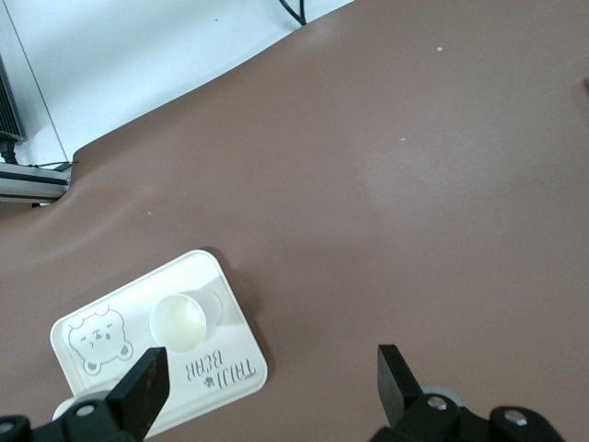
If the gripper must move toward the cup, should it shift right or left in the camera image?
Left
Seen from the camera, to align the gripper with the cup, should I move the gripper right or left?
Left
